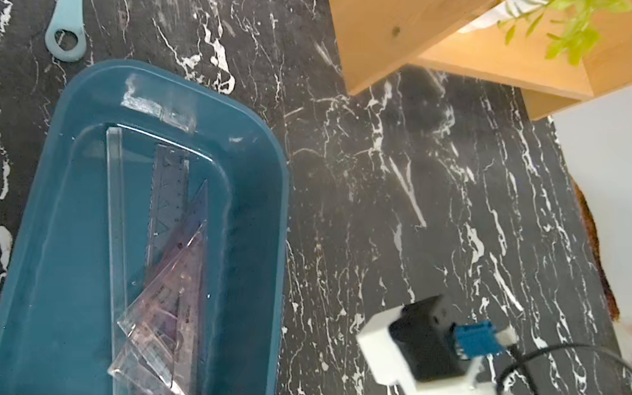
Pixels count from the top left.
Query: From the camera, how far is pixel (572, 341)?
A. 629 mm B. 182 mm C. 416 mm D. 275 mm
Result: A
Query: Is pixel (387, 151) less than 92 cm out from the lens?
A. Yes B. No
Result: A
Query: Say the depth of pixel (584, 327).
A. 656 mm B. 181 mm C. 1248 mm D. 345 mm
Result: A
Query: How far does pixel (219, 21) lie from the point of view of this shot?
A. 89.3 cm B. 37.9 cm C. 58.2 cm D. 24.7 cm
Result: B
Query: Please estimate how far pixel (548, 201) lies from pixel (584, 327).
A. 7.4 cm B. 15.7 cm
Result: B
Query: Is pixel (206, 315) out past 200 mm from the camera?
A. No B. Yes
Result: B
